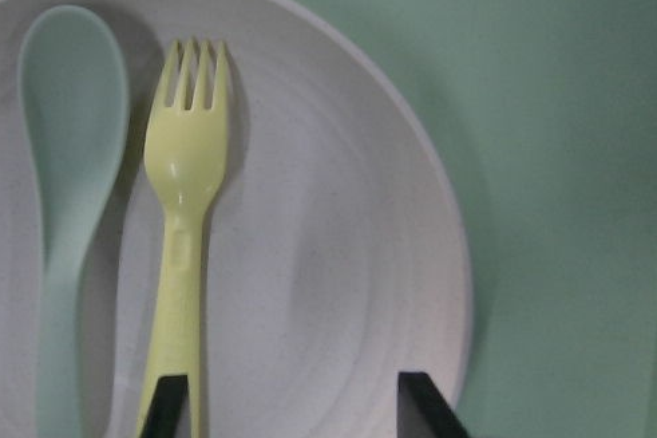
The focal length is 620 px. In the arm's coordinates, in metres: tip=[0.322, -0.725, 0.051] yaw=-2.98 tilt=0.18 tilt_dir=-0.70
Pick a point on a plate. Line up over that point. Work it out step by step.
Plate: at (351, 261)
Where the gripper would land: (300, 362)
Error right in the image ≈ 0.017 m
Error up in the image ≈ 0.033 m
Image right, in the arm's axes = (cos(yaw), sin(yaw)) = (cos(-2.98), sin(-2.98)) = (-0.987, -0.161)
Image up, in the arm's axes = (-sin(yaw), cos(yaw)) = (0.161, -0.987)
Move = error right × image right + error up × image up = 0.017 × (-0.987, -0.161) + 0.033 × (0.161, -0.987) = (-0.011, -0.035) m
Target = tip + move = (0.322, -0.725) + (-0.011, -0.035) = (0.311, -0.760) m
Distance to move = √((-0.011)² + (-0.035)²) = 0.037 m
Lined up before moving (within 0.02 m)? 0.037 ≥ 0.02, so no
